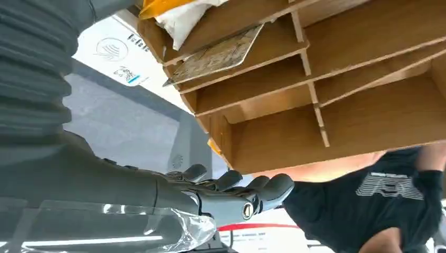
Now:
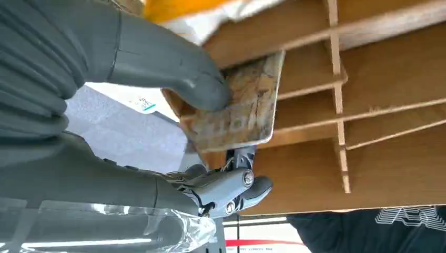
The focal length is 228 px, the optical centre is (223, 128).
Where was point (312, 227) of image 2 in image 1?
[297, 203]
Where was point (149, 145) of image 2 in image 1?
[139, 136]
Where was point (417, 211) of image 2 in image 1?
[394, 183]
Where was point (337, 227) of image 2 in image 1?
[321, 201]
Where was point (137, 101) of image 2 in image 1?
[121, 73]
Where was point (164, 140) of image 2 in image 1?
[154, 131]
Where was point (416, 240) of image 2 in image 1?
[394, 208]
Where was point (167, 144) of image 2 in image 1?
[157, 134]
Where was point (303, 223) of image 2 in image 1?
[291, 199]
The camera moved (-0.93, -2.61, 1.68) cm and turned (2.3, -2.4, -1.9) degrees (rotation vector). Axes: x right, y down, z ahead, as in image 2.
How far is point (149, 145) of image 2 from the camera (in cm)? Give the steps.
In image 1: (139, 136)
Lens distortion: small
Corrected for the turn = (139, 136) rotated by (-2.3, 2.4, 1.9) degrees = (149, 142)
Parallax in y = 142 − 145 = -3 px, too small to triangulate
Depth ≈ 234.9 cm
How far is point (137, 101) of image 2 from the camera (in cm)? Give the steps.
In image 1: (121, 73)
Lens distortion: small
Corrected for the turn = (121, 73) rotated by (-2.3, 2.4, 1.9) degrees = (135, 80)
Parallax in y = 80 − 101 = -21 px
Pixels from centre = 80 − 128 = -48 px
Depth = (focal length × move down − pixels from centre × move ahead) ÷ parallax = (228 × (-2.61) − (-48) × 1.68) ÷ (-21) = (-595.08 − (-80.64)) ÷ (-21) = -514.44 ÷ (-21) = 24.5 cm
